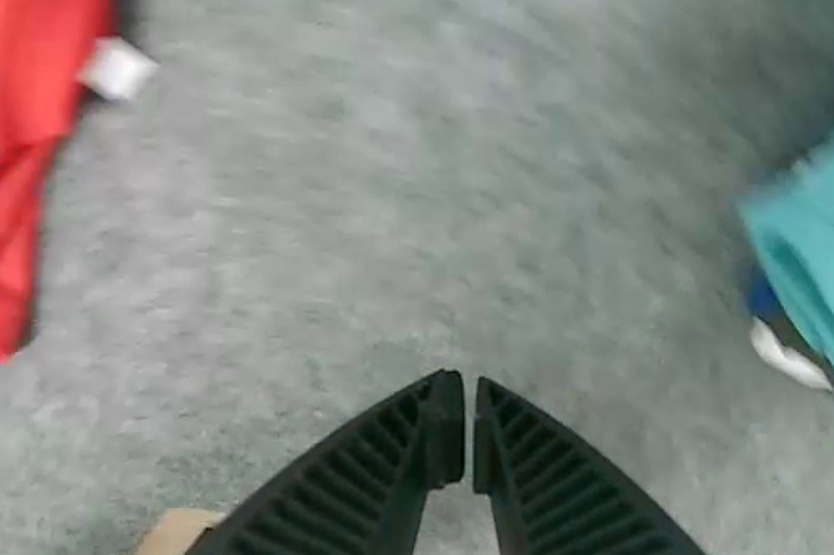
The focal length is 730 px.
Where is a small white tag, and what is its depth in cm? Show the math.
Location: (116, 73)
Opposite edges: (99, 96), (133, 45)
Span in pixels = sqrt((133 - 99)**2 + (96 - 45)**2) = 61 px
Real span ~ 1.9 cm
Distance = focal length * real span / span in pixels = 730 * 1.9 / 61 = 22.7 cm
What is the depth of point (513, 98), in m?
0.22
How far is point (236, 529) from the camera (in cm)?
9.0
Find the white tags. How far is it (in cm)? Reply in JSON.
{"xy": [787, 354], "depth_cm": 23.3}
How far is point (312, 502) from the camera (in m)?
0.10
